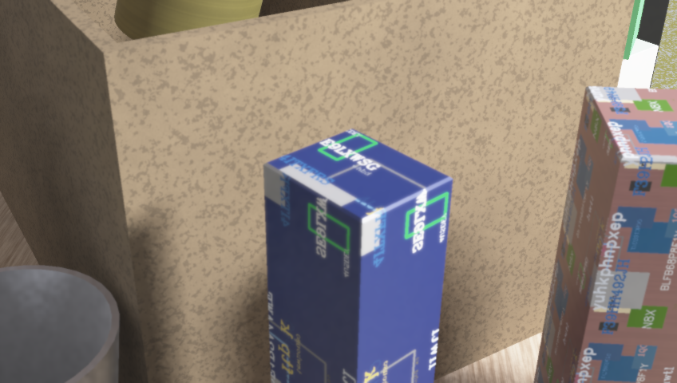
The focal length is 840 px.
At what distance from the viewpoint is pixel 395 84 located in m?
0.352

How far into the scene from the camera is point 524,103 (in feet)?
1.311

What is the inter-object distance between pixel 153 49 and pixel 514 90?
17.9 centimetres

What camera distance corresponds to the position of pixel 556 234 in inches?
18.16

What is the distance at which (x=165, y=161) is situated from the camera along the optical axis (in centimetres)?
30.9

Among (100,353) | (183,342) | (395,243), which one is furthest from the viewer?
(183,342)

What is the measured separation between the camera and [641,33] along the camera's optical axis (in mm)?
2242

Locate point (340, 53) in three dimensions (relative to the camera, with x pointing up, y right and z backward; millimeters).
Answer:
(54, 1, -330)

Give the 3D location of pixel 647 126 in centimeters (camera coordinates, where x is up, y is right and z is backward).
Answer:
(2.3, 10.7, -29.2)

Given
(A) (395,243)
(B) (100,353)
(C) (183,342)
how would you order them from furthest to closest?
(C) (183,342)
(B) (100,353)
(A) (395,243)

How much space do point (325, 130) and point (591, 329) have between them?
0.420ft

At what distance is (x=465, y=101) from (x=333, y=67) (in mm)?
76

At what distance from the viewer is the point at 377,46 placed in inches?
13.30

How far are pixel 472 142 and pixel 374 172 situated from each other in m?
0.151

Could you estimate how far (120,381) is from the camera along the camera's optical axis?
1.332 ft

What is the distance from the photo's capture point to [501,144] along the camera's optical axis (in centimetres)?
40.4

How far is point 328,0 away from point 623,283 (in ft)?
1.331

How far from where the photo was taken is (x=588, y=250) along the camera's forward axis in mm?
308

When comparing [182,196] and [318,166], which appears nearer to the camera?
[318,166]

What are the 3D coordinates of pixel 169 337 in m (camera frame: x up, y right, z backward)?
(-0.060, -0.070, -0.348)

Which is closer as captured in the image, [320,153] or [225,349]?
[320,153]

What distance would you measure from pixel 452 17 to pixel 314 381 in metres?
0.163
